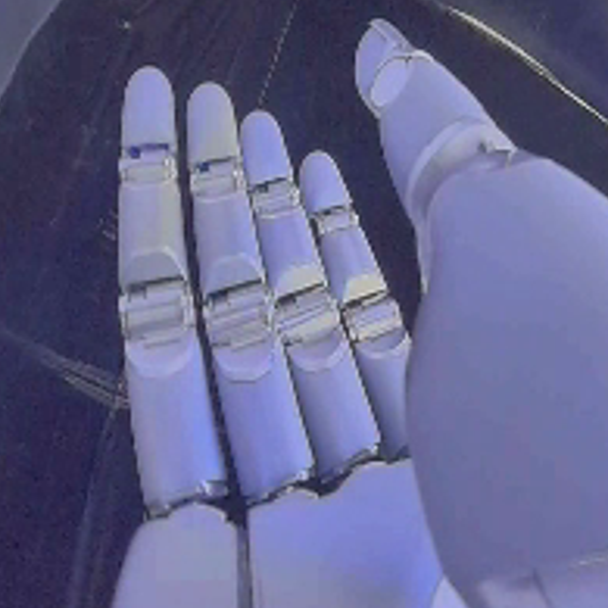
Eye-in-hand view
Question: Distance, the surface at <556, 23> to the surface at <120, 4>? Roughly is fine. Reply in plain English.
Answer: Around 1071 mm, point to point.

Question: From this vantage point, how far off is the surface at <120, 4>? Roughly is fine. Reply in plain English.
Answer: I'd say 754 mm.

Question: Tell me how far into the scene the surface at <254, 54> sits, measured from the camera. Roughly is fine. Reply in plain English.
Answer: The depth is 782 mm.

